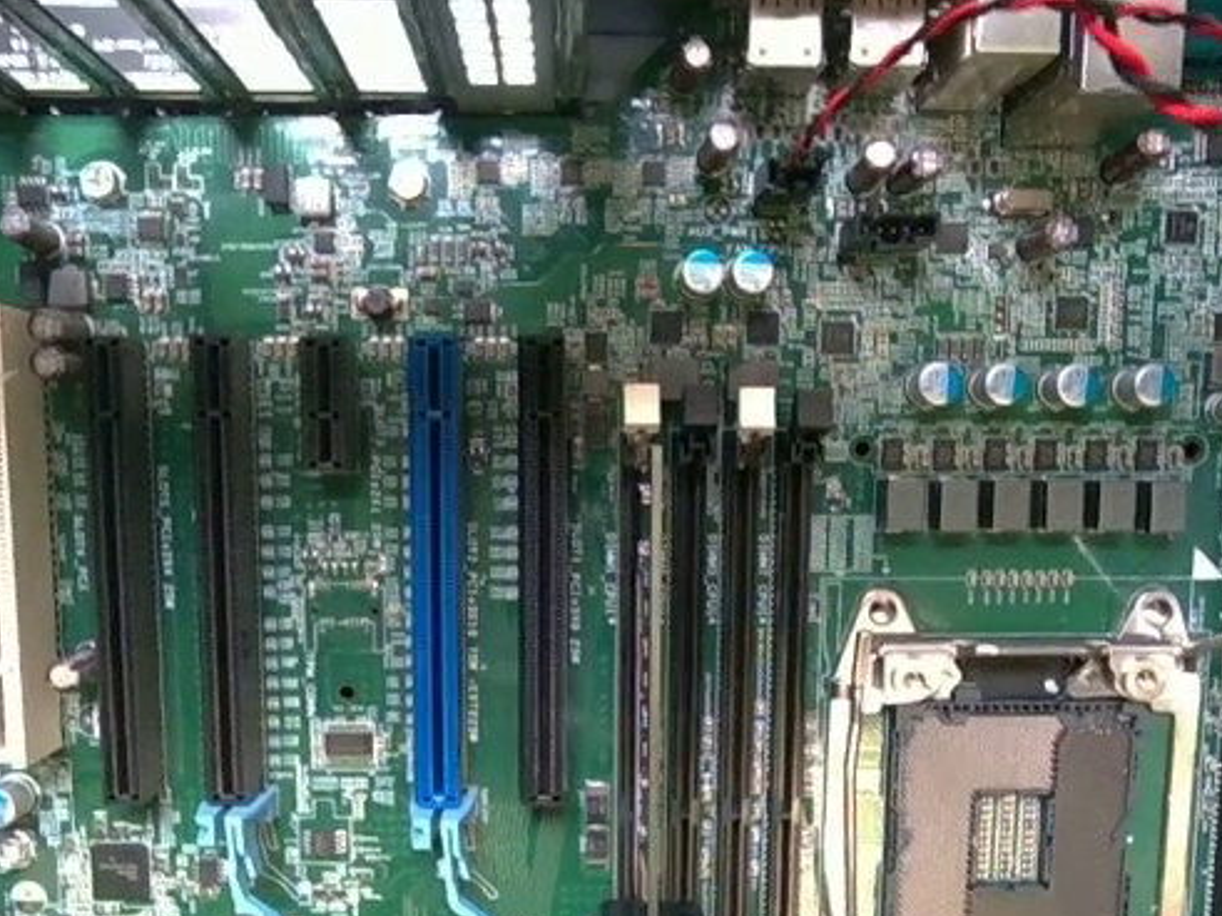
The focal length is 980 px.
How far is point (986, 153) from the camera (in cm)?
18.9
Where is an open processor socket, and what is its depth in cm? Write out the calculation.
Position in the image: (1014, 825)
Edge pixels: (818, 812), (1191, 815)
Size in pixels = sqrt((1191 - 818)**2 + (815 - 812)**2) = 373 px
True size ~ 7.9 cm
Distance from the camera = focal length * true size / size in pixels = 980 * 7.9 / 373 = 20.8 cm
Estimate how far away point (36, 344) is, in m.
0.183
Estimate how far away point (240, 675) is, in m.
0.194
